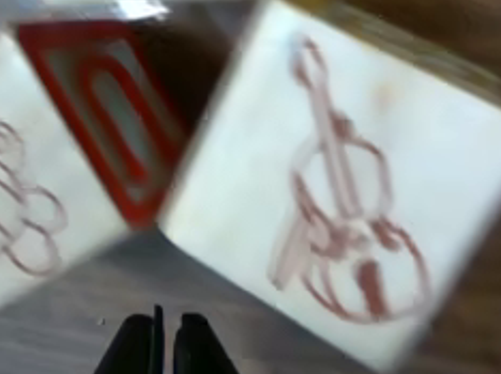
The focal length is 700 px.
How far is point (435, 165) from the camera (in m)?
0.066
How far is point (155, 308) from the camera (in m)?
0.116
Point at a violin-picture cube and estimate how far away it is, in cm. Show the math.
Pixel: (360, 157)
Edges: (219, 87), (475, 248)
Size in the image = √((475 − 219)² + (248 − 87)²) = 302 px
Actual size ≈ 3.0 cm
Depth = focal length × actual size ÷ size in the image = 700 × 3.0 ÷ 302 = 7.0 cm
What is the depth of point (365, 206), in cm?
6.9
